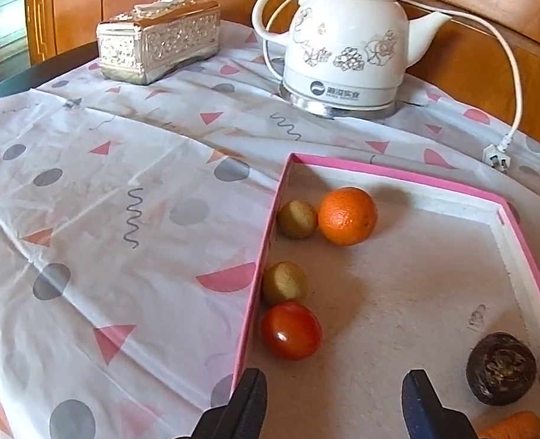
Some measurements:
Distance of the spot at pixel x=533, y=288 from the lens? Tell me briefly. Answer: Looks like 19.7 centimetres.
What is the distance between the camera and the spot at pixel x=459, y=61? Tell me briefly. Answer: Roughly 42.2 centimetres.
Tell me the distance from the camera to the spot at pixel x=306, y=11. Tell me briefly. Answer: Depth: 36.6 centimetres.
